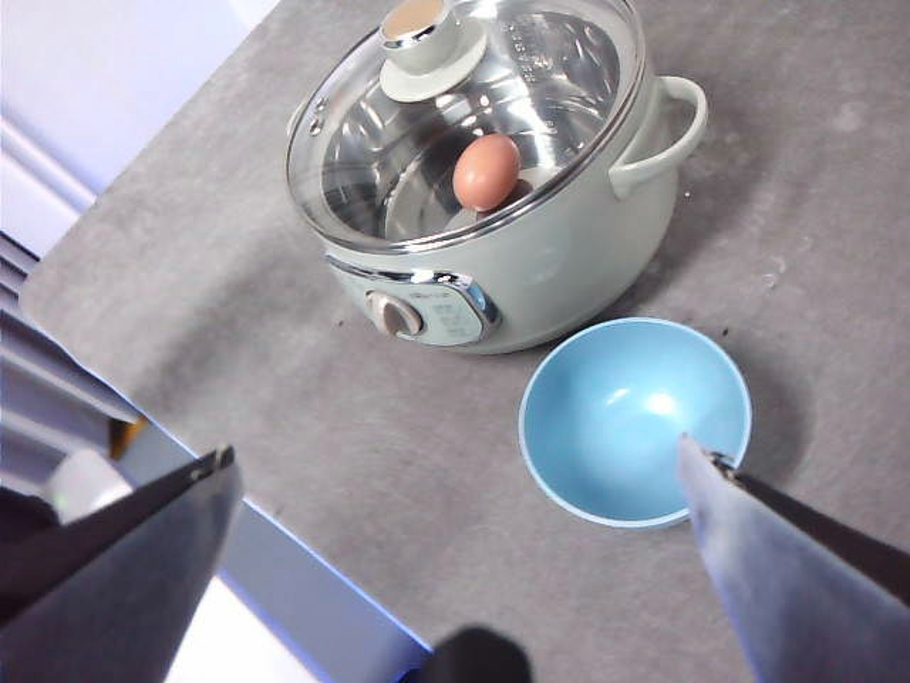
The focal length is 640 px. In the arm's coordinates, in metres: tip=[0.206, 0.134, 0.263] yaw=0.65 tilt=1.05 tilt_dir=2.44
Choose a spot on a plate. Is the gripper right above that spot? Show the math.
Plate: pixel (634, 420)
Where the gripper would land: (630, 674)
Error right in the picture ≈ 0.024 m
Error up in the picture ≈ 0.131 m
Picture right, in the arm's axes = (cos(yaw), sin(yaw)) = (cos(0.65), sin(0.65)) = (0.796, 0.605)
Picture up, in the arm's axes = (-sin(yaw), cos(yaw)) = (-0.605, 0.796)
Move = error right × picture right + error up × picture up = 0.024 × (0.796, 0.605) + 0.131 × (-0.605, 0.796) = (-0.060, 0.119) m
New position = tip + move = (0.206, 0.134) + (-0.060, 0.119) = (0.146, 0.253) m
Length of the move = √((-0.060)² + 0.119²) = 0.133 m
Lined up (within 0.02 m)? 0.133 ≥ 0.02, so no
